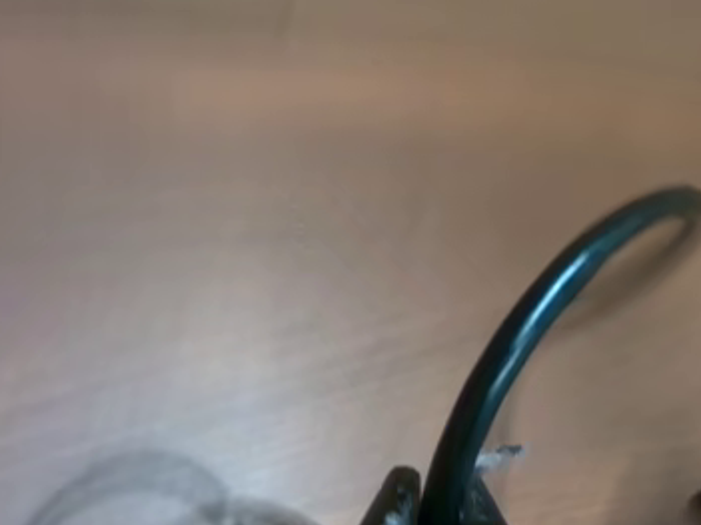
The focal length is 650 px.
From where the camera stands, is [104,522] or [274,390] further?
[274,390]

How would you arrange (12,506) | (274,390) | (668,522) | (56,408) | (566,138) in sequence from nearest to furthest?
(12,506) → (56,408) → (274,390) → (668,522) → (566,138)

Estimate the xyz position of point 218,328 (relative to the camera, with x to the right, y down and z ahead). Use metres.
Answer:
(-0.079, 0.041, 0.417)

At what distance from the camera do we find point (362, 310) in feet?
1.473

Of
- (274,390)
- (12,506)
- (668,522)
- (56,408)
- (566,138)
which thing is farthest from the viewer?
(566,138)

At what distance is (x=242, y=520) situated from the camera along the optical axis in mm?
375

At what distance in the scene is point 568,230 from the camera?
0.535 m

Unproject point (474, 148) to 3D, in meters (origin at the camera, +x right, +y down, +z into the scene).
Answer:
(0.105, -0.096, 0.540)

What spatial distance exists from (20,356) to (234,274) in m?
0.125

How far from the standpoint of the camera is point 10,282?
0.394 metres

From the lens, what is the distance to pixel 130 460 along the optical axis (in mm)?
373

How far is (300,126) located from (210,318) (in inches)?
6.50

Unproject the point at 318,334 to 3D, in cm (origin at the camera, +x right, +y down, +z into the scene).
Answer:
(-1.9, 4.7, 43.3)

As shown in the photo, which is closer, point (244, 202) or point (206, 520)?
point (206, 520)

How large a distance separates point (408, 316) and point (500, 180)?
15.6cm

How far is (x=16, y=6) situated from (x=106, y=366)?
257 mm

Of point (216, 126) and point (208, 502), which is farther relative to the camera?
point (216, 126)

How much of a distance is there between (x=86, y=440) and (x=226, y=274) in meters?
0.125

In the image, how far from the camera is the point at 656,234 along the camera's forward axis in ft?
1.857

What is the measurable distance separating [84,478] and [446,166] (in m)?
0.331

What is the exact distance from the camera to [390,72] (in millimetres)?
547

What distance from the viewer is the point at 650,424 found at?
1.572 feet

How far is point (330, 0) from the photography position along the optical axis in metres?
0.522
